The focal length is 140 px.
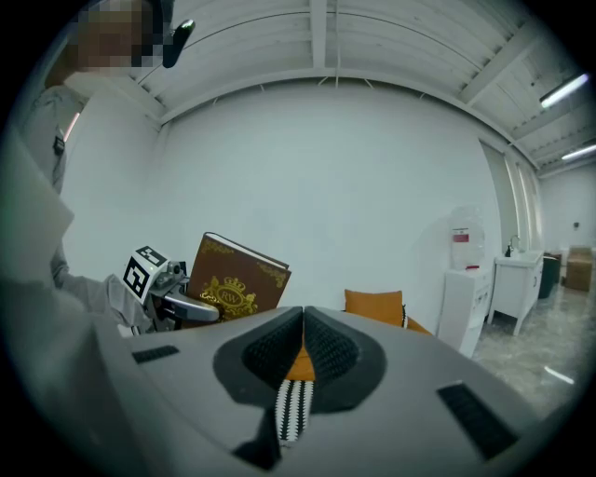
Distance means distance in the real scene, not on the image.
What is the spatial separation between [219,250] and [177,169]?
1569 millimetres

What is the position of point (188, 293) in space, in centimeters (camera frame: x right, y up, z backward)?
(-19.7, -9.8, -19.8)

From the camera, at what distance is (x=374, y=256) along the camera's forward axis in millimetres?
897

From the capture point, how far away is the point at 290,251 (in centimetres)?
94.1

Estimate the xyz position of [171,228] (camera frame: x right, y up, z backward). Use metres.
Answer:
(-1.197, 0.086, -1.033)

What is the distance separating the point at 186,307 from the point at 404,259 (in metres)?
1.167

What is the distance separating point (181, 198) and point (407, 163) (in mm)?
1967

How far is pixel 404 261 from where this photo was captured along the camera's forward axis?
87.6 centimetres

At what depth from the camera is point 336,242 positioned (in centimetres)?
92.0

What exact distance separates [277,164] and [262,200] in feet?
0.984

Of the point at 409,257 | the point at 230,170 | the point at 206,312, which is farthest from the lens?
the point at 230,170

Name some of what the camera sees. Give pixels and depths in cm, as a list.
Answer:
- book (234, 284): 20.8 cm

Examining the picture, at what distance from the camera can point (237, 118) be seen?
101.5 centimetres

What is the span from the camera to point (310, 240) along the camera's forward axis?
933 millimetres

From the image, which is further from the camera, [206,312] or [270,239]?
[270,239]

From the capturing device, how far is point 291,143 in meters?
0.965

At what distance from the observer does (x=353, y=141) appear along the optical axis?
929 millimetres

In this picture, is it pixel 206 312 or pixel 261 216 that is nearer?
pixel 206 312
